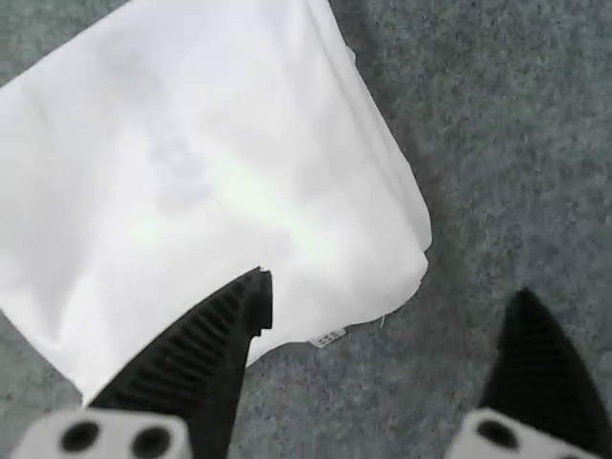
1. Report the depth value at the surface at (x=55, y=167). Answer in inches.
Roughly 6.6 in
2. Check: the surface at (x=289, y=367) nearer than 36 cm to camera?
Yes
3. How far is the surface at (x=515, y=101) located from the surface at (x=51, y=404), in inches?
Roughly 9.4 in
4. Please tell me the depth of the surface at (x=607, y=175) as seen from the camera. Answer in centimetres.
Roughly 18.4 cm
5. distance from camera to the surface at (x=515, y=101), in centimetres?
Roughly 17.8 cm
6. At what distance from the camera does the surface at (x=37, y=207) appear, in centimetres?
Roughly 17.0 cm
